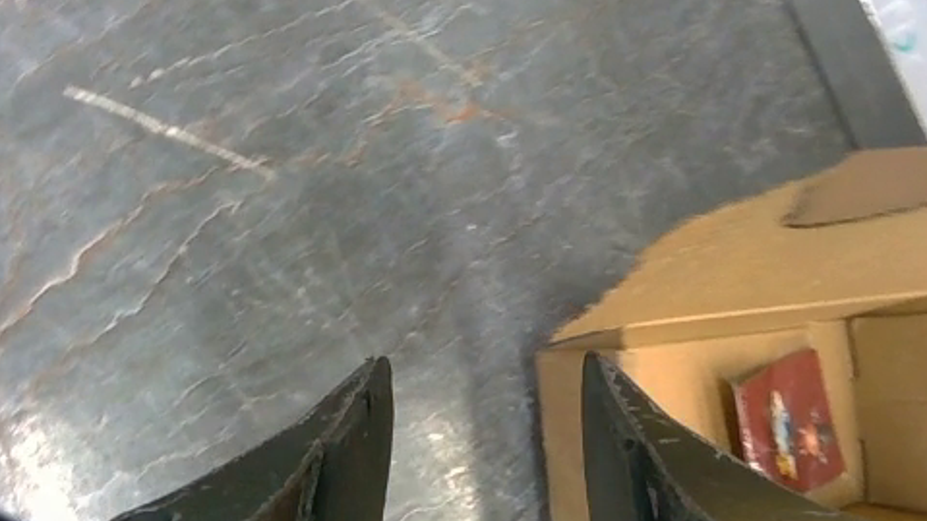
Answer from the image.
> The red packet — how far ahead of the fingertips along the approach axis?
7.7 cm
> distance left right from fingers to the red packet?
right by 12.8 cm
